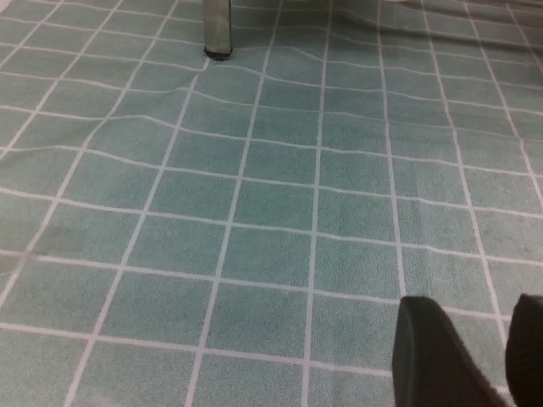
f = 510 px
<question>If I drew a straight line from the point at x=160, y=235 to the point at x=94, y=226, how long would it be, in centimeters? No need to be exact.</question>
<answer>about 4 cm</answer>
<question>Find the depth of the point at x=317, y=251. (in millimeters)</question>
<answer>about 305 mm</answer>
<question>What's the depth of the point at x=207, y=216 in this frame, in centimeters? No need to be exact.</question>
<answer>about 32 cm</answer>
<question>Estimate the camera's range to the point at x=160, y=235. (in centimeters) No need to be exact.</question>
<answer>about 30 cm</answer>
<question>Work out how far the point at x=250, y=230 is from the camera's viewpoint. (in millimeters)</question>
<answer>about 312 mm</answer>
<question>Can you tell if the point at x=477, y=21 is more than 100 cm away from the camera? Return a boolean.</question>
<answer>false</answer>
